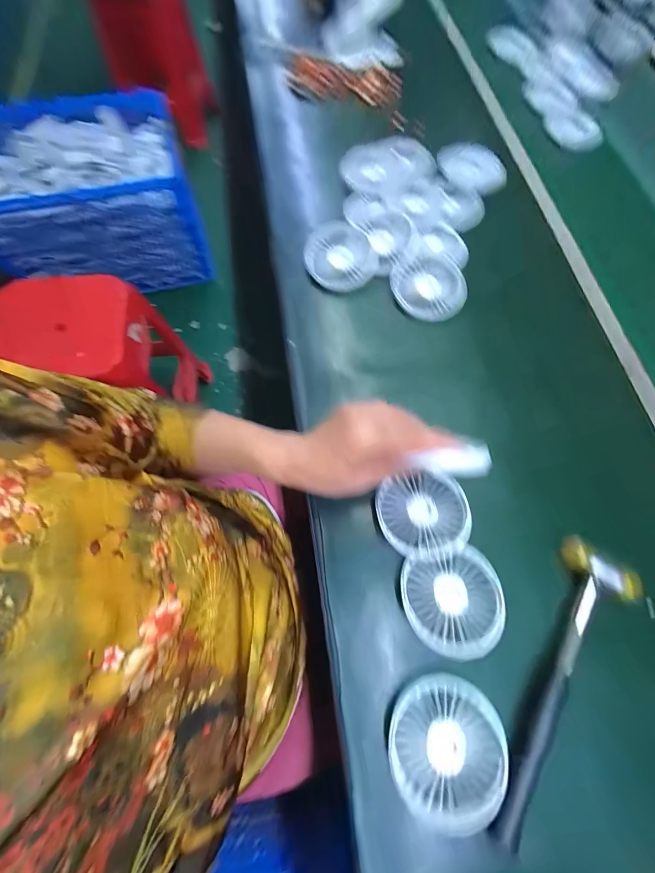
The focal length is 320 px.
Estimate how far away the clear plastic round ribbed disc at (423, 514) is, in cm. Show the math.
Endpoints: (375, 515), (471, 515)
Real span ≈ 9.5 cm
Apparent span = 471 - 375 = 96 px
Distance from the camera = focal length · real span / apparent span = 320 · 9.5 / 96 = 31.7 cm
